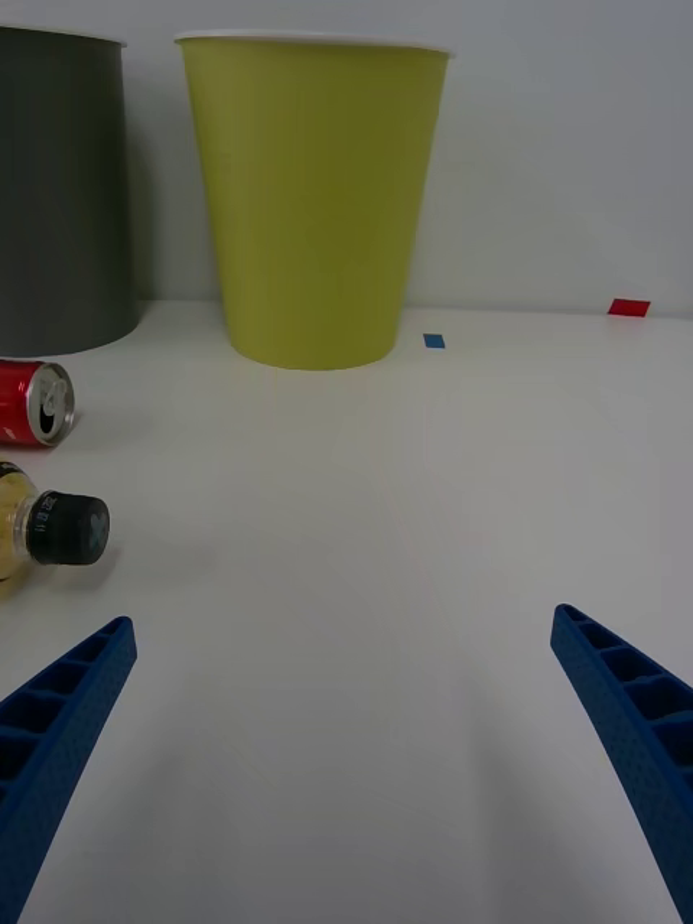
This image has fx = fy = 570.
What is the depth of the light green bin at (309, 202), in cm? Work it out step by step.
Actual span ~ 22.5 cm
Opposite edges: (300, 368), (312, 38)
Span in pixels = sqrt((312 - 300)**2 + (368 - 38)**2) = 330 px
Distance from the camera = focal length * actual span / span in pixels = 570 * 22.5 / 330 = 38.9 cm
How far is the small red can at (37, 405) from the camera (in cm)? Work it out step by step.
Actual span ~ 5.3 cm
Opposite edges: (37, 363), (37, 448)
Span in pixels = 448 - 363 = 85 px
Distance from the camera = focal length * actual span / span in pixels = 570 * 5.3 / 85 = 35.5 cm
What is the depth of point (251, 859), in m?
0.17
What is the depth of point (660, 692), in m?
0.11
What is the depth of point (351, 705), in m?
0.22
